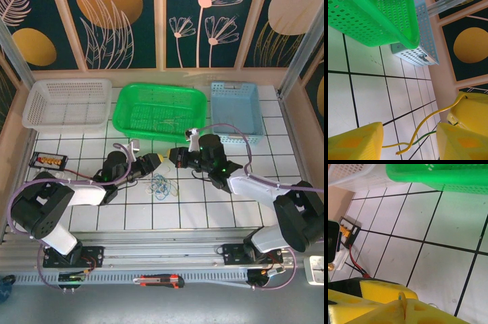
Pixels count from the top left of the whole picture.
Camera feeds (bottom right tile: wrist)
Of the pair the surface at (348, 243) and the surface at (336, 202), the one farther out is the surface at (336, 202).
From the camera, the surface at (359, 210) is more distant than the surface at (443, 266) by 11.3 in.
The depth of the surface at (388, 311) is 3.0 in.
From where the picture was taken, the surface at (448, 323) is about 2.7 in away.
